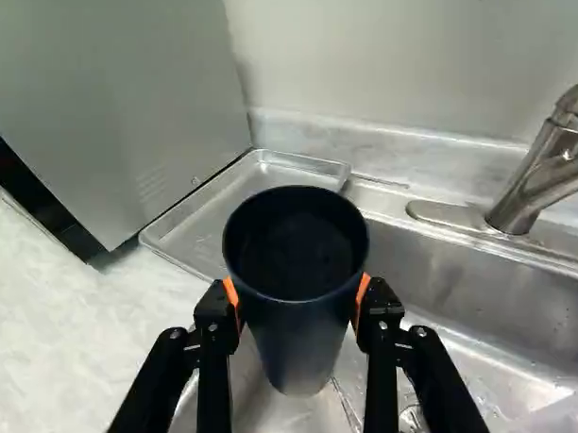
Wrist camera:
the shallow metal tray at <188, 219> distance from viewpoint	40.2 cm
point-to-point distance pixel <98, 350>–the shallow metal tray at <188, 219>	21.4 cm
pixel <420, 235> z distance from camera	34.4 cm
less depth (pixel <348, 227> vs pixel <469, 59>)	pixel <348, 227>
z offset pixel <358, 162> from pixel <98, 350>	21.1 cm
distance from camera to pixel <467, 85>	33.2 cm
pixel <440, 138> range from camera	37.1 cm
true distance pixel <348, 227> to pixel <467, 85>	36.3 cm
